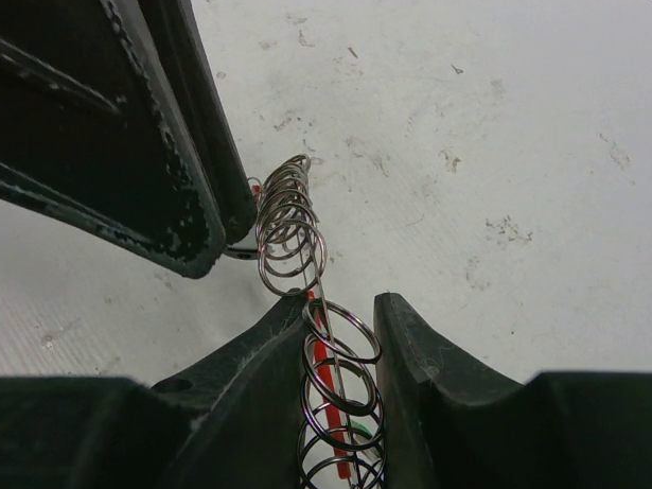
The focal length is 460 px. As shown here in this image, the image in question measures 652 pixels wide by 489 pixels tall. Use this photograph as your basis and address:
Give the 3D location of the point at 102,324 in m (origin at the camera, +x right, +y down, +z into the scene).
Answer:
(-0.129, 0.046, 0.273)

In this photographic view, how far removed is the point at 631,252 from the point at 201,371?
0.376 m

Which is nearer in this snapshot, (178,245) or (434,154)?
(178,245)

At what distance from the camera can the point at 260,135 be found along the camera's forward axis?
33.7 cm

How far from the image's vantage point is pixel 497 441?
39mm

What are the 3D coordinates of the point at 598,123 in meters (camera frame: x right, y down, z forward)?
(0.245, -0.109, 0.396)

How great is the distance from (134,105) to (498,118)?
1.151 ft

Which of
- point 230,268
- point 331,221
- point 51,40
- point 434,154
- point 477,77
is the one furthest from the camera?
point 477,77

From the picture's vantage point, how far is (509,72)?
402 millimetres

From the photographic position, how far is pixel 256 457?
6.6 centimetres

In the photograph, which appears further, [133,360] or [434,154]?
[434,154]

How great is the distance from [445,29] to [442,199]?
177 mm

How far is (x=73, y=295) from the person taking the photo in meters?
0.277

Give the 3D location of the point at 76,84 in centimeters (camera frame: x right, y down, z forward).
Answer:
(-4.7, -3.0, 8.9)

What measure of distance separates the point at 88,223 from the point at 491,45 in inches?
16.31

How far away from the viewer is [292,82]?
1.179ft

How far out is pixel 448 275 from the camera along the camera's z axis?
318 millimetres

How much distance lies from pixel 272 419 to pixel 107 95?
0.068 meters

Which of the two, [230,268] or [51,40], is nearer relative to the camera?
[51,40]

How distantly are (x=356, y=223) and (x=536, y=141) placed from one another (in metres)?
0.180

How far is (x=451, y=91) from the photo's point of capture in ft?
1.253

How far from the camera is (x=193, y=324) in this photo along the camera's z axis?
0.281 m

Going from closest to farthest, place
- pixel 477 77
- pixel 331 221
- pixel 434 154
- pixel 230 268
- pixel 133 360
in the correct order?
pixel 133 360
pixel 230 268
pixel 331 221
pixel 434 154
pixel 477 77
